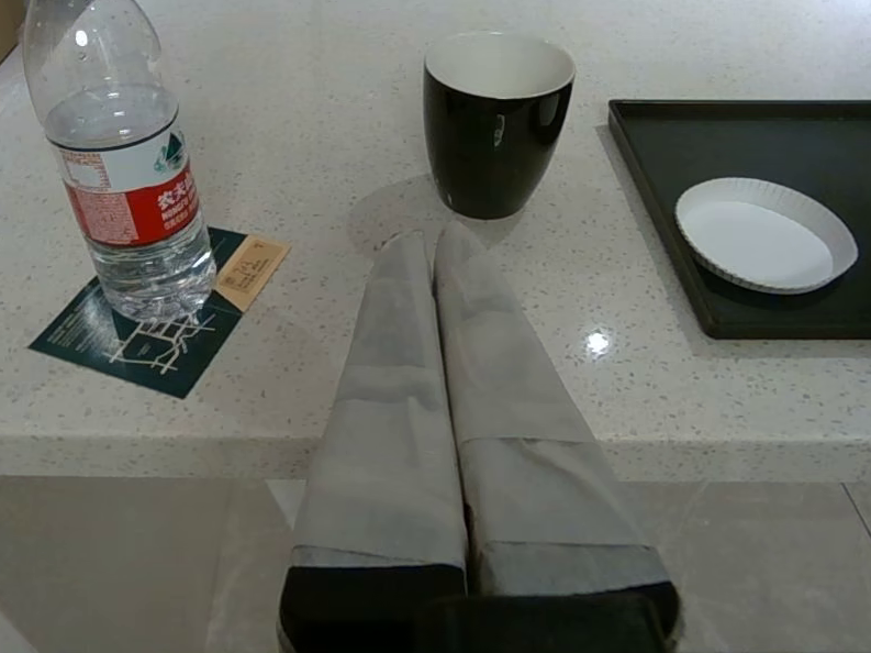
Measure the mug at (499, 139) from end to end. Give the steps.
Real span ≈ 12.3 cm
Endpoints: (499, 32), (499, 218)
Span in the image = 218 - 32 = 186 px
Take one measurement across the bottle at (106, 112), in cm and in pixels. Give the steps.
Real span ≈ 5.9 cm
Endpoints: (45, 131), (171, 93)
Span in the image = √((171 - 45)² + (131 - 93)²) = 132 px
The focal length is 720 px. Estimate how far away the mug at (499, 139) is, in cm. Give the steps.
Distance from the camera = focal length · real span / span in the image = 720 · 12.3 / 186 = 47.6 cm
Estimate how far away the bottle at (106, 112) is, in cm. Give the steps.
Distance from the camera = focal length · real span / span in the image = 720 · 5.9 / 132 = 32.2 cm
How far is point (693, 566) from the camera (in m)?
1.169
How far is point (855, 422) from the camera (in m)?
0.359
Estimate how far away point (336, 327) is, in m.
0.408
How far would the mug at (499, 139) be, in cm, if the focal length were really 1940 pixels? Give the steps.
Distance from the camera = focal length · real span / span in the image = 1940 · 12.3 / 186 = 128.3 cm
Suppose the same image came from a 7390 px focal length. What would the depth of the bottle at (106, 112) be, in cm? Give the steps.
Distance from the camera = focal length · real span / span in the image = 7390 · 5.9 / 132 = 330.3 cm
